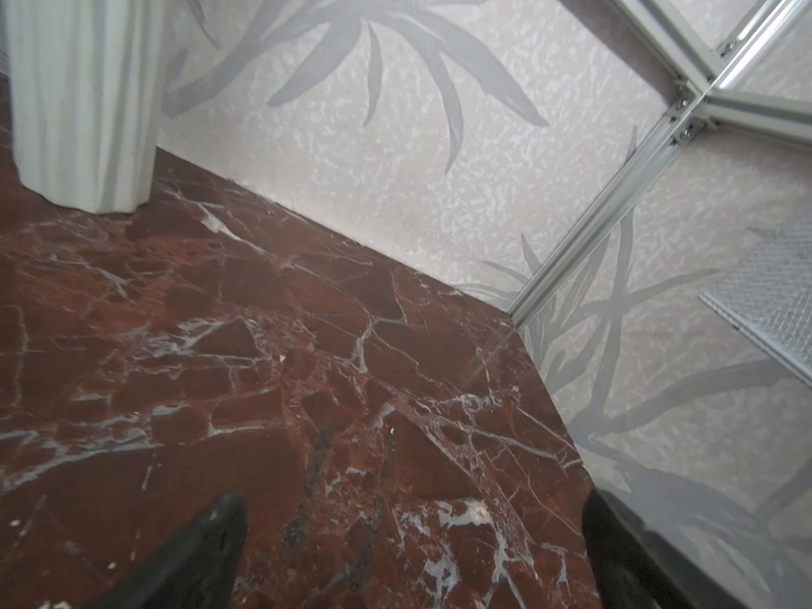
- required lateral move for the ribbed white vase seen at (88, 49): left
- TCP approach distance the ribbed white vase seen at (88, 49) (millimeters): 202
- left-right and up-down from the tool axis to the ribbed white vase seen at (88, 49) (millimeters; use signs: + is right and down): (-199, -127)
